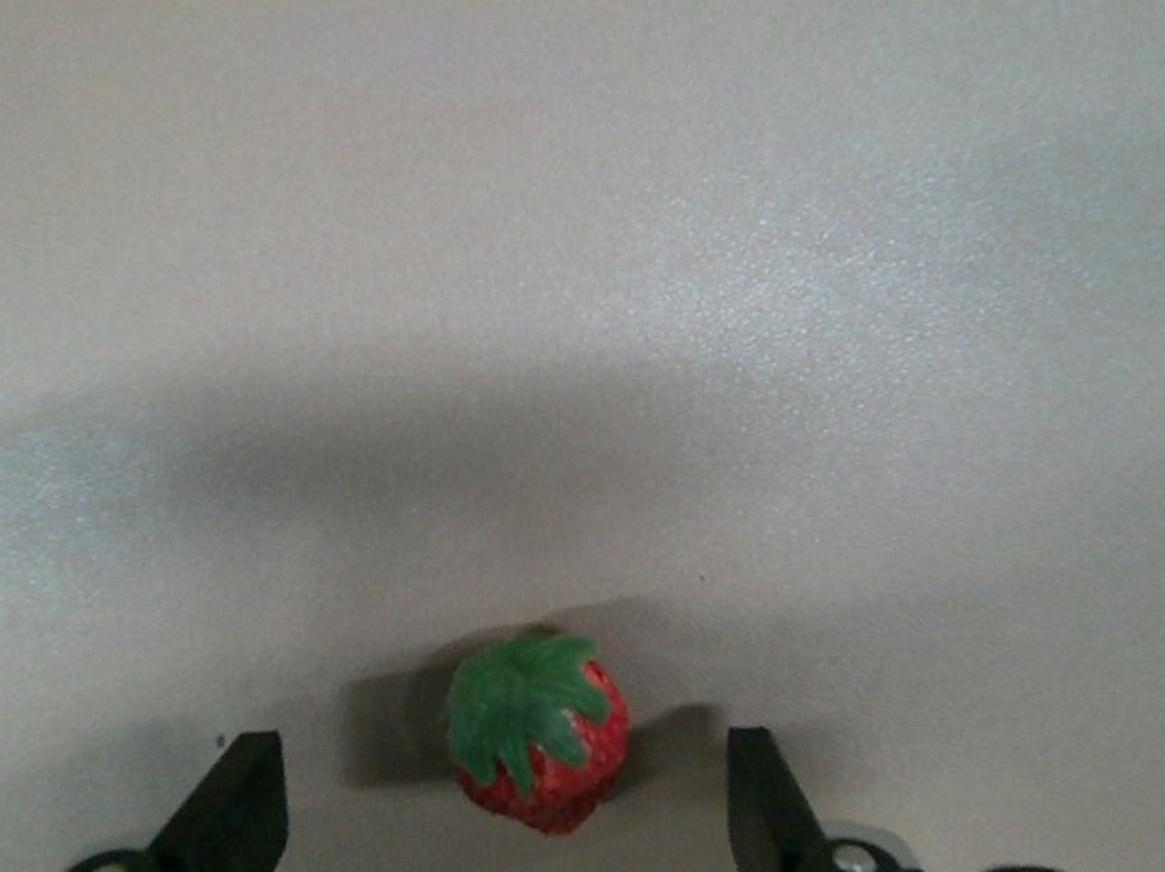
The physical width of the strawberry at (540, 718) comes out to 30 mm.
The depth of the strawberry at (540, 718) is 142 mm.
